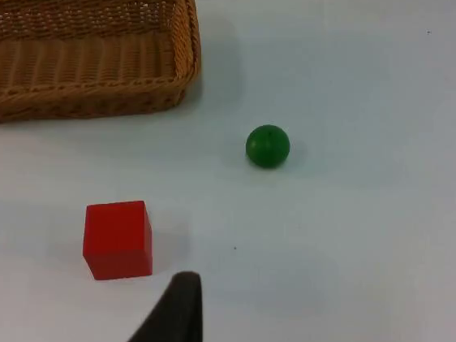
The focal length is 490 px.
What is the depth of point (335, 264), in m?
0.435
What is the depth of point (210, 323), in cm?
40.5
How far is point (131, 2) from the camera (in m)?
0.616
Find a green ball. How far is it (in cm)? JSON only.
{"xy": [268, 145], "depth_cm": 48.3}
